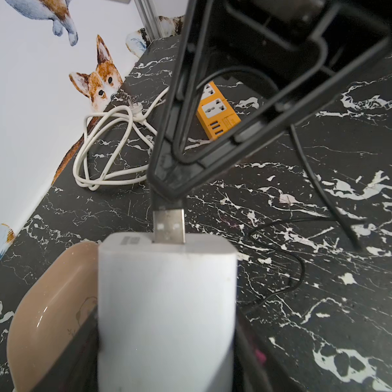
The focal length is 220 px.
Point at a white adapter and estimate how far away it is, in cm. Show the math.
Position in the image: (166, 305)
Opposite edges: (97, 296), (236, 296)
Apparent size = 236 - 97 = 139 px
Actual size ≈ 4.6 cm
Distance = focal length · actual size / apparent size = 220 · 4.6 / 139 = 7.3 cm
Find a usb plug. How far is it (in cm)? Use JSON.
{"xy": [169, 225], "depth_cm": 7.9}
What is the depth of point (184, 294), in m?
0.07
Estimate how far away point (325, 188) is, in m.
0.27
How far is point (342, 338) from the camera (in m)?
0.20
